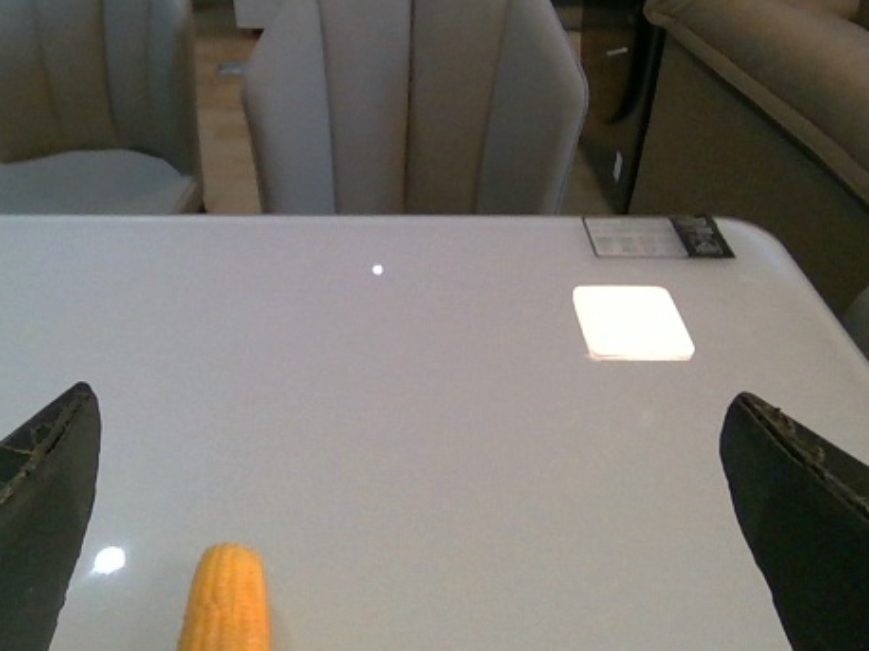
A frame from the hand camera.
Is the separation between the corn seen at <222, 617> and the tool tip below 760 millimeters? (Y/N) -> Y.
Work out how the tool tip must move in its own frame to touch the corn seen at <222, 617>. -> Left: 70 millimeters, then down: 276 millimeters, then forward: 154 millimeters.
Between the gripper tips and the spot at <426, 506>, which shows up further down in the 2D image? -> The spot at <426, 506>.
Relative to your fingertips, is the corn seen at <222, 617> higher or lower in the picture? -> Lower.
